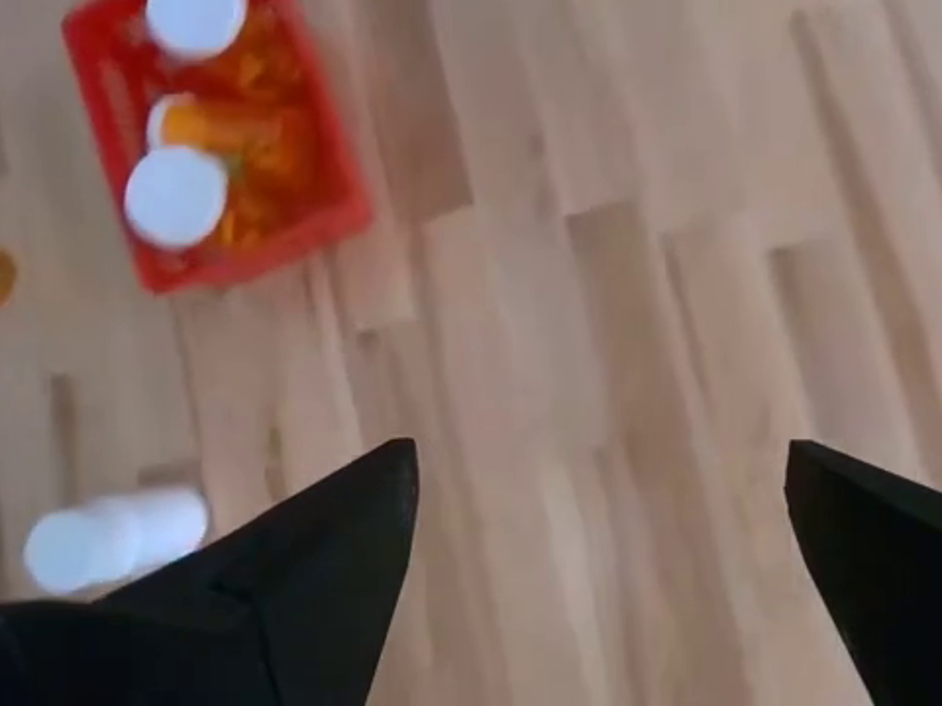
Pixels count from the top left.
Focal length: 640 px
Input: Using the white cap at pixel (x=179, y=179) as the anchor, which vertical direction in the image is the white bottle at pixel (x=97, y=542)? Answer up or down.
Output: Down
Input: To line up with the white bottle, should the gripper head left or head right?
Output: Left
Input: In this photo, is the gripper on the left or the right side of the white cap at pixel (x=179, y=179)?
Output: Right
